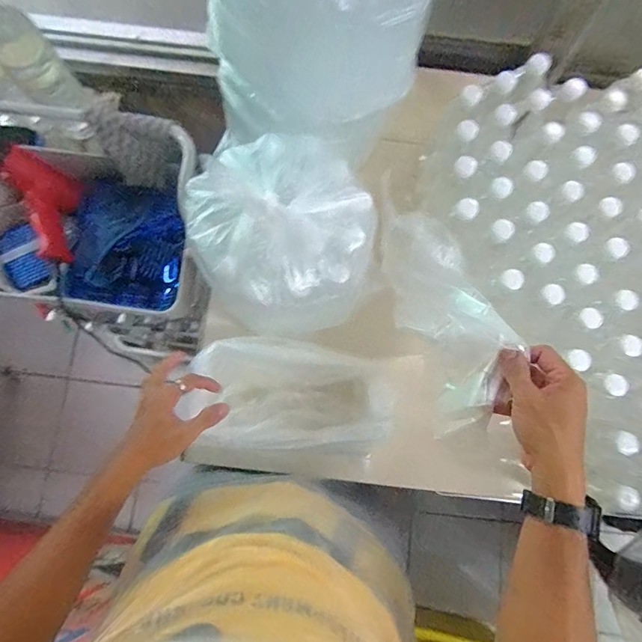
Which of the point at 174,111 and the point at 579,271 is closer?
the point at 579,271

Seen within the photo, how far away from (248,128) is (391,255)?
29.8cm

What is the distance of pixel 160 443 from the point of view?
0.484m

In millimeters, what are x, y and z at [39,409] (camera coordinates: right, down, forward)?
(-960, 302, 1425)

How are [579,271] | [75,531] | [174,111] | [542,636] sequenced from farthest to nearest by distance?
[174,111] → [579,271] → [75,531] → [542,636]

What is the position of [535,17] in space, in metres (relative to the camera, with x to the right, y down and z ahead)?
(0.369, -0.523, 0.720)

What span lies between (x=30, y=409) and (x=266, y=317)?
1.276 meters

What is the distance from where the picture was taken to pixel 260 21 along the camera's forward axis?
0.452 metres

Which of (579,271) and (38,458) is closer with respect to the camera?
(579,271)

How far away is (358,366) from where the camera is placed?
65.2 centimetres

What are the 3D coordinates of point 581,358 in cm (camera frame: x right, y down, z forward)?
(33.2, 4.8, 53.2)

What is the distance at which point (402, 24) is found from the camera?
0.450 metres

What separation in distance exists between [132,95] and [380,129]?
55.1 centimetres

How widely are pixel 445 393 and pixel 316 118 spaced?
1.329ft

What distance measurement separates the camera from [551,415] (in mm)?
393

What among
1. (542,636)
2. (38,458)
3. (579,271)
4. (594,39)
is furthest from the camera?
(38,458)

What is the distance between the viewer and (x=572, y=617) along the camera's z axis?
1.122 ft

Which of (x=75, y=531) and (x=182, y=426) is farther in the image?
(x=182, y=426)

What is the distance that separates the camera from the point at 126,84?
87.2cm

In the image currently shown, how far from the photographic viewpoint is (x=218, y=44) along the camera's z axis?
1.830 feet

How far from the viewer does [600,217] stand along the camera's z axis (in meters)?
0.577

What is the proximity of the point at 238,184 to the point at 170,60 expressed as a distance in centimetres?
57.6

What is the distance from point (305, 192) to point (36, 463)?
1.445m
